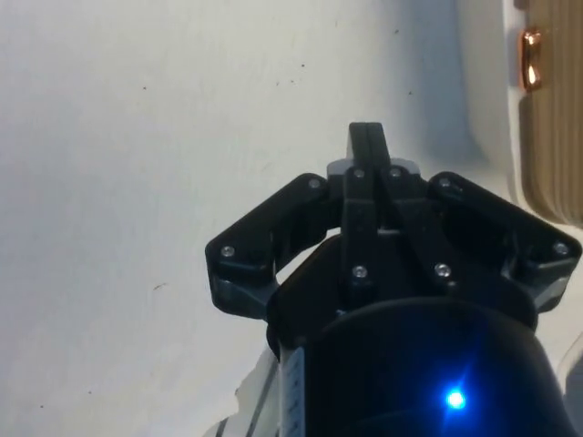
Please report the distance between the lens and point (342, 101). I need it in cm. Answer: 52.5 centimeters.
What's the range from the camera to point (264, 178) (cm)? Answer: 55.4 centimeters.
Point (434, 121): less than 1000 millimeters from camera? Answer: Yes.
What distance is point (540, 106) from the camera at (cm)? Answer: 39.4 centimeters.
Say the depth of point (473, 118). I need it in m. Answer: 0.535 meters.
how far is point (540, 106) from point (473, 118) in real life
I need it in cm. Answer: 14.3 centimeters.
